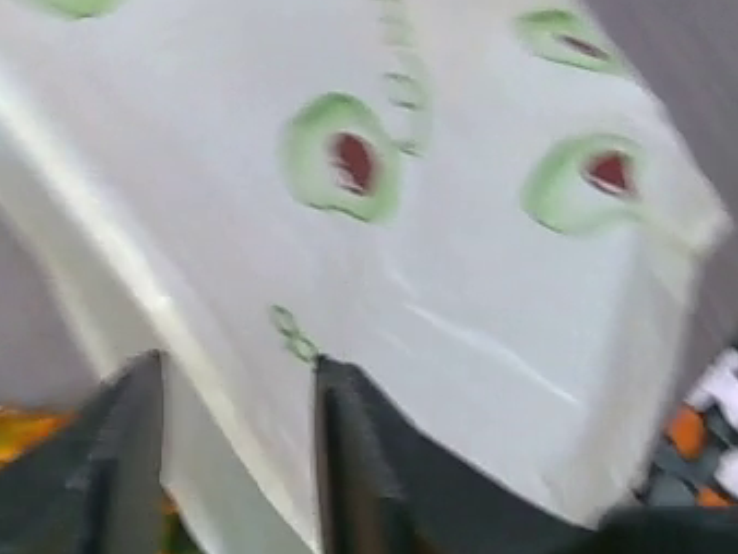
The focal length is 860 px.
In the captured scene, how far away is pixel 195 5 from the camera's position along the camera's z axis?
0.249 metres

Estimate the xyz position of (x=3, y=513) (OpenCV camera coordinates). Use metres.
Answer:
(-0.034, 0.022, 0.076)

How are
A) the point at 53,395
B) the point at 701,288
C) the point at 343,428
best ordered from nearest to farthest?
the point at 343,428, the point at 53,395, the point at 701,288

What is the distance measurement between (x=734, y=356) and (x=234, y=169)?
39.6cm

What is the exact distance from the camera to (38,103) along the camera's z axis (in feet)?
0.661

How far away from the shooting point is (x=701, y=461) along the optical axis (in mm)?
517

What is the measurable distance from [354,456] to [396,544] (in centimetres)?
3.2

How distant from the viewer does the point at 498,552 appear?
7.0 centimetres

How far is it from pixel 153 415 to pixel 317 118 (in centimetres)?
17.4

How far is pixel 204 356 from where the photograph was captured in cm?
22.0

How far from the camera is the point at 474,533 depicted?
0.076 m

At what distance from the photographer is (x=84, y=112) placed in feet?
0.698

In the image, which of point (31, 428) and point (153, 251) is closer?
point (153, 251)

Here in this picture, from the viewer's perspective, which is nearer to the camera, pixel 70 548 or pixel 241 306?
pixel 70 548

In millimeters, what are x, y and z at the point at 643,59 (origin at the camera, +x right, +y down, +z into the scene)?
(170, -137, 562)

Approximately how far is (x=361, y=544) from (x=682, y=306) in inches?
18.49

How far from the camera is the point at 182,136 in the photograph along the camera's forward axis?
0.238m

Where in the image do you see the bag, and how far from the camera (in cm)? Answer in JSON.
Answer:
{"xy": [280, 40], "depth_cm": 27.4}
